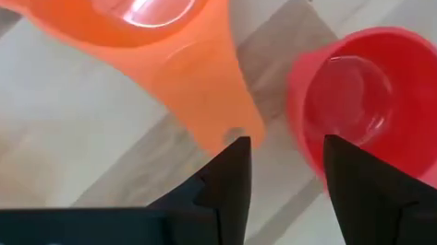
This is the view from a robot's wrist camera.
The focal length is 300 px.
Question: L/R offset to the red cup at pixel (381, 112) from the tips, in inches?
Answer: Around 2.4 in right.

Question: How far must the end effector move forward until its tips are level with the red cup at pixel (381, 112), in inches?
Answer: 2.6 in from the fingertips.

